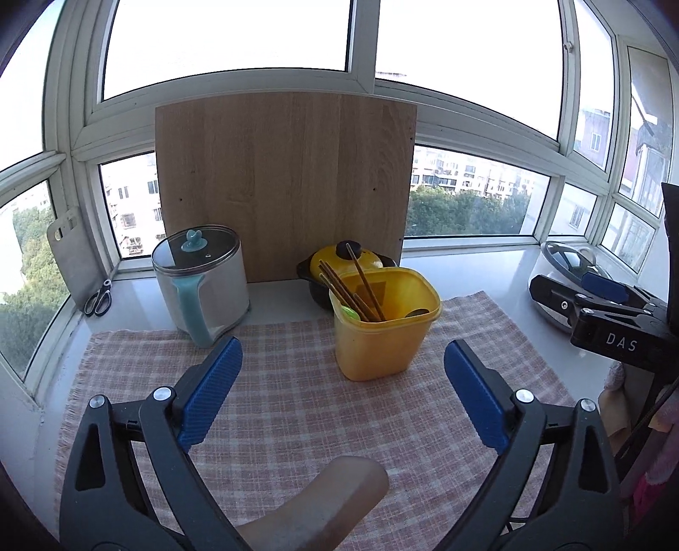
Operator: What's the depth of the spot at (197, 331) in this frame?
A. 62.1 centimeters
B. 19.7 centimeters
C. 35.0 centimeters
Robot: C. 35.0 centimeters
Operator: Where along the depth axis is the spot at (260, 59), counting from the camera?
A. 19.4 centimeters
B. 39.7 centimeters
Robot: B. 39.7 centimeters
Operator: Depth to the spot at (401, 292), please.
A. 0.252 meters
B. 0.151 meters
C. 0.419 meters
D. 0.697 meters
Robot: C. 0.419 meters
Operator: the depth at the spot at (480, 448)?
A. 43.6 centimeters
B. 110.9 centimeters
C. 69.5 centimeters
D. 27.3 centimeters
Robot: D. 27.3 centimeters
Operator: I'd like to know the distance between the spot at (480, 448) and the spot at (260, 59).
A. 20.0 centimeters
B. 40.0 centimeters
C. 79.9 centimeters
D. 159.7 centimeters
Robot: C. 79.9 centimeters
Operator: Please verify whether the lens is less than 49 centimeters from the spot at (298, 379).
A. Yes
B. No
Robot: A. Yes
